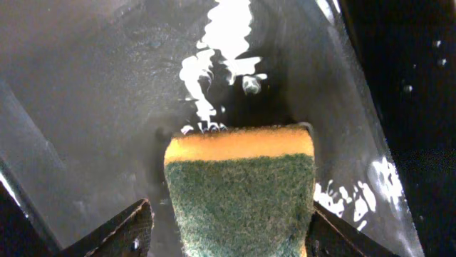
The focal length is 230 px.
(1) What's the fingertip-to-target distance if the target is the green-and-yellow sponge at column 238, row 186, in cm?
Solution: Around 2.0cm.
